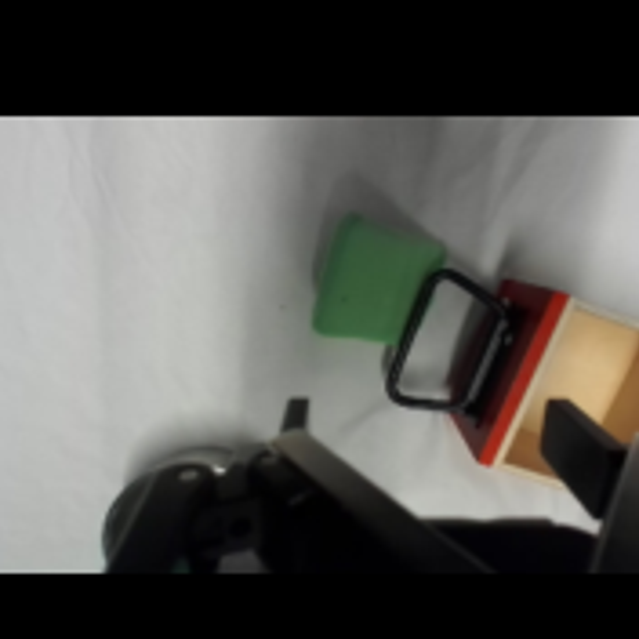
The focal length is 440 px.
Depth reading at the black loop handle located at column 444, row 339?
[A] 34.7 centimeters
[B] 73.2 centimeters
A
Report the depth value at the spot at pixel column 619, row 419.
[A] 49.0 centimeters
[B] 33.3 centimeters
B
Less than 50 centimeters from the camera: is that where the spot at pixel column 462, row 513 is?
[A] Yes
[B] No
A
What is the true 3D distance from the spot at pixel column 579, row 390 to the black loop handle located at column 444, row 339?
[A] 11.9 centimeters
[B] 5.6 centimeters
A
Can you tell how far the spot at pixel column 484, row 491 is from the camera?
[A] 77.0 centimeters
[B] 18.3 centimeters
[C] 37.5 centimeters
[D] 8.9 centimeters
C
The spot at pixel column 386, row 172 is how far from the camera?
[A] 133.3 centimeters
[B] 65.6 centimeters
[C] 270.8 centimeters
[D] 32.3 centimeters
D
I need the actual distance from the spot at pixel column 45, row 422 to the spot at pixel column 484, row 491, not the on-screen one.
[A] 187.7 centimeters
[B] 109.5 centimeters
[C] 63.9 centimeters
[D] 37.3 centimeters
D
